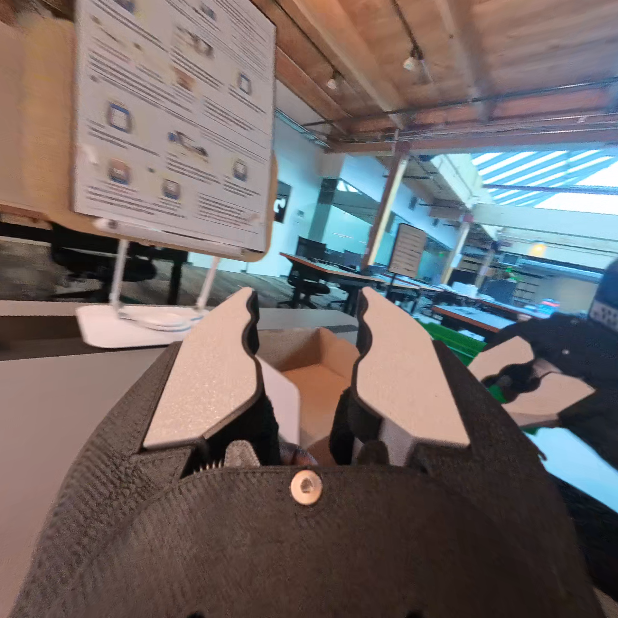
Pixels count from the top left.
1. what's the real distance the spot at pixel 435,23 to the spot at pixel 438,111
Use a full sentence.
From the spot at pixel 435,23 to the spot at pixel 438,111 it is 4.9 feet.
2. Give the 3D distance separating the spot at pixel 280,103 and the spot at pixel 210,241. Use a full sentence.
The spot at pixel 280,103 and the spot at pixel 210,241 sit about 18.0 feet from each other.
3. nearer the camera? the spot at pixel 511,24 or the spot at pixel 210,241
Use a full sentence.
From the camera's viewpoint, the closer of the spot at pixel 511,24 and the spot at pixel 210,241 is the spot at pixel 210,241.
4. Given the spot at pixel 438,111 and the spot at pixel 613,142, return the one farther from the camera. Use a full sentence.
As for the spot at pixel 438,111 and the spot at pixel 613,142, the farther away is the spot at pixel 438,111.
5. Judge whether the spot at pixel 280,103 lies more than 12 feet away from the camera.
yep
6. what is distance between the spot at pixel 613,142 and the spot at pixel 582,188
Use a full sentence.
The spot at pixel 613,142 and the spot at pixel 582,188 sit about 7.6 feet from each other.
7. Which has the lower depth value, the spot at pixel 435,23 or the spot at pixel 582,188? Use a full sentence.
Of the spot at pixel 435,23 and the spot at pixel 582,188, nearest the camera position is the spot at pixel 435,23.
